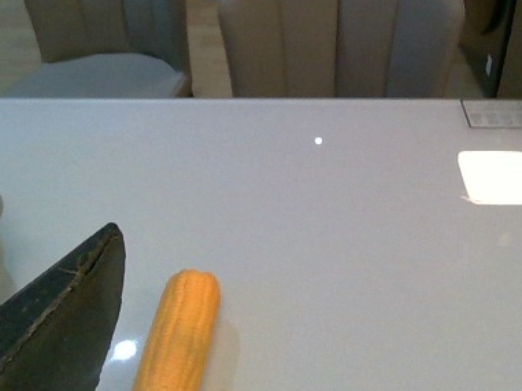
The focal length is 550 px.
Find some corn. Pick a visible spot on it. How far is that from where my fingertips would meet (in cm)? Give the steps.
Where the fingertips would meet: at (346, 247), depth ~ 10.0 cm
Corn: at (180, 338), depth ~ 41.5 cm
Forward = object depth - fingertip depth = 41.5 - 10.0 = 31.5 cm
Right of the fingertips ~ -10.2 cm
Down from the fingertips ~ 14.1 cm
Total distance = sqrt(forward**2 + right**2 + down**2) = sqrt(31.5**2 + (-10.2)**2 + 14.1**2) = 36.0 cm
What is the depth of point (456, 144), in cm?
73.8
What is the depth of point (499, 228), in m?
0.604
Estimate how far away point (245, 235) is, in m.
0.595
